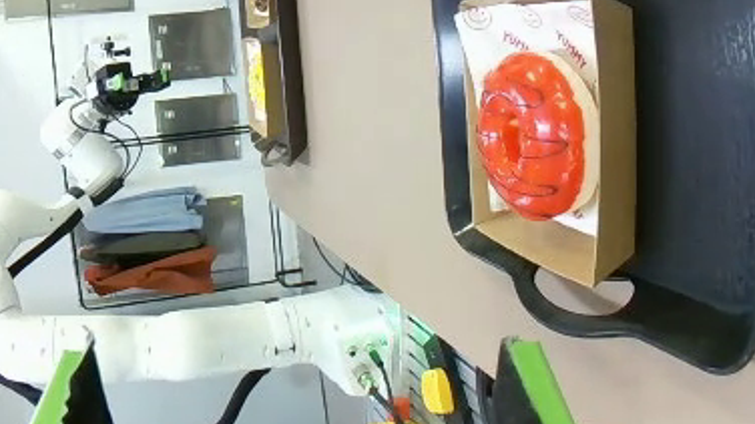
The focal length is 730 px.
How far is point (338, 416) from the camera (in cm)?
437.1
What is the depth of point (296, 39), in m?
0.96
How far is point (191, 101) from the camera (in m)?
4.40
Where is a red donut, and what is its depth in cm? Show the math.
Position in the image: (537, 121)
Opposite edges: (538, 55), (538, 220)
Apparent size = 220 - 55 = 165 px
Physical size ~ 8.5 cm
Depth = focal length * physical size / apparent size = 730 * 8.5 / 165 = 37.6 cm
